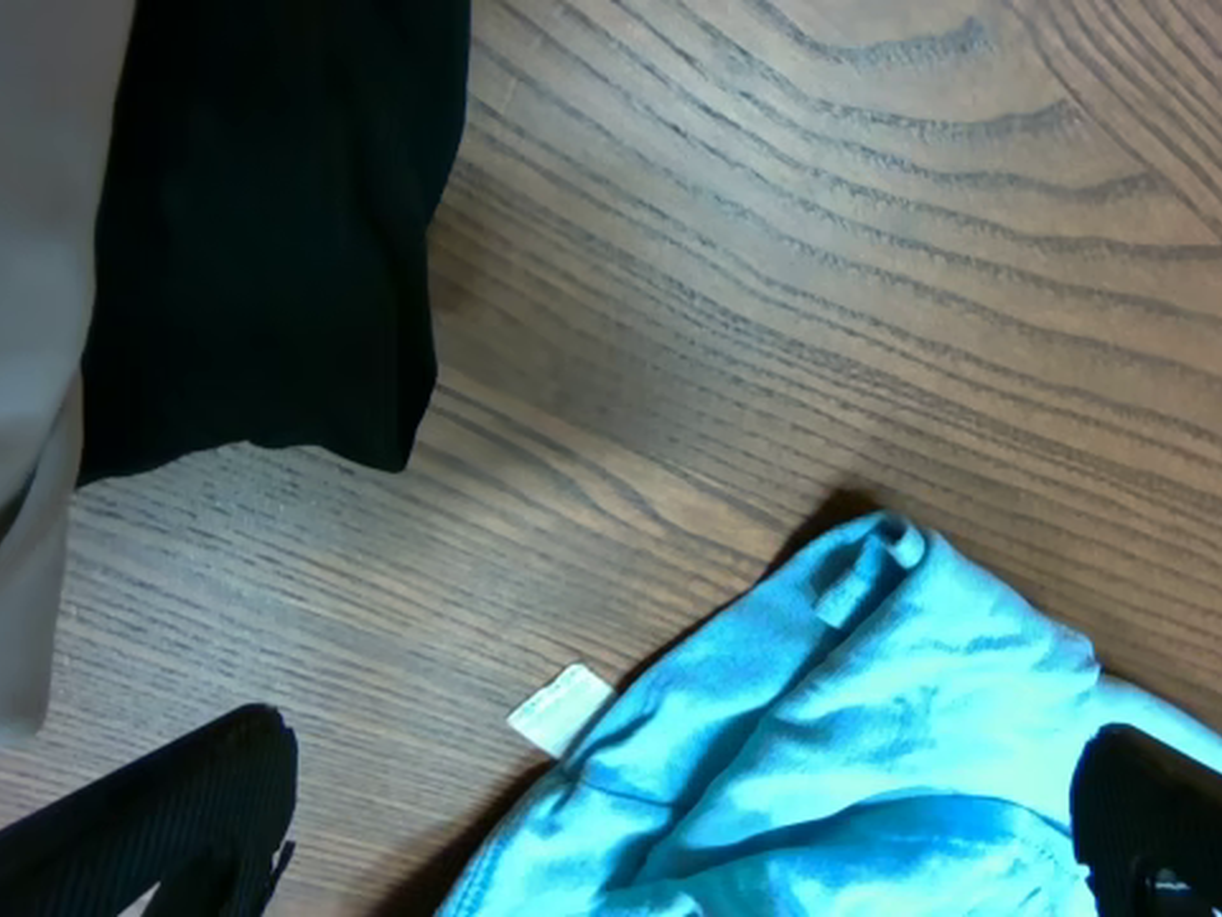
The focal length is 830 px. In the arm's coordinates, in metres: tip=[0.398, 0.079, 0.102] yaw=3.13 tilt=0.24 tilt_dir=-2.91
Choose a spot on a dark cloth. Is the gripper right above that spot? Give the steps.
Dark cloth: at (288, 98)
Spot straight below the gripper: (578, 424)
Offset right in the picture ≈ -0.040 m
Offset up in the picture ≈ 0.070 m
Picture right, in the arm's axes = (cos(yaw), sin(yaw)) = (cos(3.13), sin(3.13)) = (-1.000, 0.012)
Picture up, in the arm's axes = (-sin(yaw), cos(yaw)) = (-0.012, -1.000)
Move = offset right · picture right + offset up · picture up = -0.040 · (-1.000, 0.012) + 0.070 · (-0.012, -1.000) = (0.039, -0.070) m
New position = tip + move = (0.398, 0.079) + (0.039, -0.070) = (0.437, 0.009) m
Length of the move = √(0.039² + (-0.070)²) = 0.080 m
Lined up (within 0.02 m)? 0.080 ≥ 0.02, so no
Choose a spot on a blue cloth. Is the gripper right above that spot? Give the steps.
Blue cloth: at (821, 773)
Spot straight below the gripper: (578, 424)
Offset right in the picture ≈ 0.056 m
Offset up in the picture ≈ -0.090 m
Picture right, in the arm's axes = (cos(yaw), sin(yaw)) = (cos(3.13), sin(3.13)) = (-1.000, 0.012)
Picture up, in the arm's axes = (-sin(yaw), cos(yaw)) = (-0.012, -1.000)
Move = offset right · picture right + offset up · picture up = 0.056 · (-1.000, 0.012) + (-0.090) · (-0.012, -1.000) = (-0.055, 0.091) m
New position = tip + move = (0.398, 0.079) + (-0.055, 0.091) = (0.343, 0.170) m
Length of the move = √((-0.055)² + 0.091²) = 0.106 m
Lined up (within 0.02 m)? 0.106 ≥ 0.02, so no
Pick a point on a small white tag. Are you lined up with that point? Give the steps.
Small white tag: at (566, 704)
Spot straight below the gripper: (578, 424)
Offset right in the picture ≈ -0.007 m
Offset up in the picture ≈ -0.080 m
Picture right, in the arm's axes = (cos(yaw), sin(yaw)) = (cos(3.13), sin(3.13)) = (-1.000, 0.012)
Picture up, in the arm's axes = (-sin(yaw), cos(yaw)) = (-0.012, -1.000)
Move = offset right · picture right + offset up · picture up = -0.007 · (-1.000, 0.012) + (-0.080) · (-0.012, -1.000) = (0.008, 0.080) m
New position = tip + move = (0.398, 0.079) + (0.008, 0.080) = (0.406, 0.159) m
Length of the move = √(0.008² + 0.080²) = 0.080 m
Lined up (within 0.02 m)? 0.080 ≥ 0.02, so no
